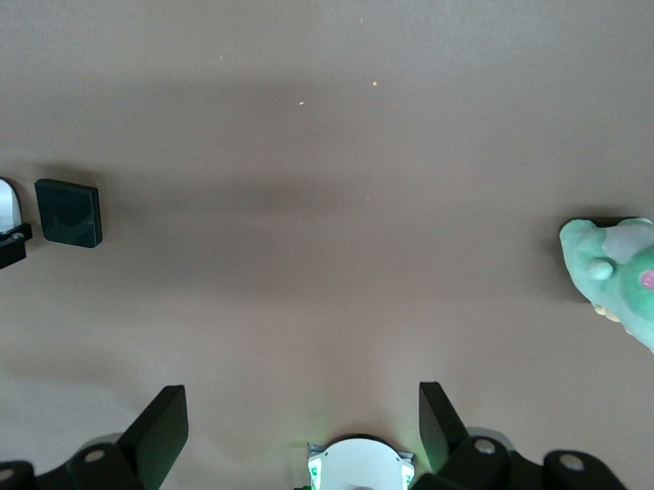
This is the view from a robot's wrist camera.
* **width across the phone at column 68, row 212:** 78 millimetres
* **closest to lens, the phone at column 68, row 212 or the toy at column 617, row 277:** the toy
